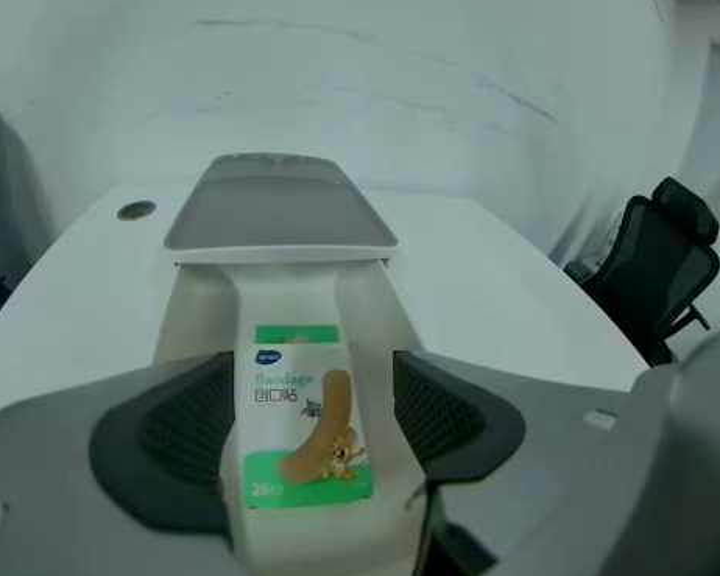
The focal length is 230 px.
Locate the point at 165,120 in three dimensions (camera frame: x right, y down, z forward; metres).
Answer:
(-0.356, -0.302, 0.272)

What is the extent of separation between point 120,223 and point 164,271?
162 mm

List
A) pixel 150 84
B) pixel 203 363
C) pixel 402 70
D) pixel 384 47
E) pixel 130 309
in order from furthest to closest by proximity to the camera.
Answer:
pixel 402 70 → pixel 384 47 → pixel 150 84 → pixel 130 309 → pixel 203 363

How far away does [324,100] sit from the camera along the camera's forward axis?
0.358m

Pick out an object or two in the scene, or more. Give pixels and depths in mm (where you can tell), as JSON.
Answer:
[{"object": "small green-and-white bandage package", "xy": [303, 416]}, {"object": "open white container", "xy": [194, 313], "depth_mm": 171}]

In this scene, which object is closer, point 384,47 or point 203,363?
point 203,363

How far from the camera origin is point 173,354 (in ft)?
0.424

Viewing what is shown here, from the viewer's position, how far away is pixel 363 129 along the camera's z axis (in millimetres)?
426

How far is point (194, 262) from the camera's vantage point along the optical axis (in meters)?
0.147

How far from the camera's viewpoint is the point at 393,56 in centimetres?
33.0

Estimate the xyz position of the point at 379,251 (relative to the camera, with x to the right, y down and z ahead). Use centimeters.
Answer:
(1.7, -3.1, 19.9)

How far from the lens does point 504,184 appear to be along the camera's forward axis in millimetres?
665

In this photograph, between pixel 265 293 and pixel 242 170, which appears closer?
pixel 265 293

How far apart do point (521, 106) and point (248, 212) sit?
2.527 ft

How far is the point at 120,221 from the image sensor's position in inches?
9.72

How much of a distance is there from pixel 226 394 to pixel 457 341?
0.792 ft

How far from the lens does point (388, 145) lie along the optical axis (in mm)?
469

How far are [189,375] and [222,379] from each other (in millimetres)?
17
